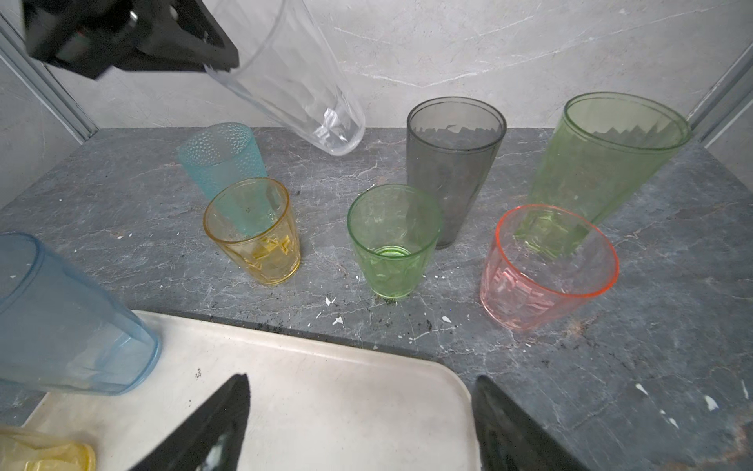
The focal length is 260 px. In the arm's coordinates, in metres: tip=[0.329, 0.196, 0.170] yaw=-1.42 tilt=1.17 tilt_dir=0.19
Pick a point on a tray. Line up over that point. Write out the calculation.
Tray: at (349, 408)
Where the gripper would land: (373, 435)
Gap right in the picture ≈ -0.020 m
Gap up in the picture ≈ 0.018 m
Picture right, in the arm's axes = (cos(yaw), sin(yaw)) = (cos(-1.42), sin(-1.42)) = (0.150, -0.989)
Picture up, in the arm's axes = (-sin(yaw), cos(yaw)) = (0.989, 0.150)
Move = gap right × picture right + gap up × picture up = -0.020 × (0.150, -0.989) + 0.018 × (0.989, 0.150) = (0.015, 0.022) m
New position = tip + move = (0.329, 0.196) + (0.015, 0.022) = (0.344, 0.218) m
Length of the move = √(0.015² + 0.022²) = 0.027 m
Lined up before the move (within 0.02 m)? 0.027 ≥ 0.02, so no
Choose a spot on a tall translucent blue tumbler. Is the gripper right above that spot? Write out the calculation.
Tall translucent blue tumbler: at (77, 344)
Where the gripper would land: (373, 435)
Gap right in the picture ≈ -0.210 m
Gap up in the picture ≈ 0.045 m
Picture right, in the arm's axes = (cos(yaw), sin(yaw)) = (cos(-1.42), sin(-1.42)) = (0.150, -0.989)
Picture up, in the arm's axes = (-sin(yaw), cos(yaw)) = (0.989, 0.150)
Move = gap right × picture right + gap up × picture up = -0.210 × (0.150, -0.989) + 0.045 × (0.989, 0.150) = (0.013, 0.214) m
New position = tip + move = (0.329, 0.196) + (0.013, 0.214) = (0.342, 0.410) m
Length of the move = √(0.013² + 0.214²) = 0.214 m
Lined up (within 0.02 m)? 0.214 ≥ 0.02, so no
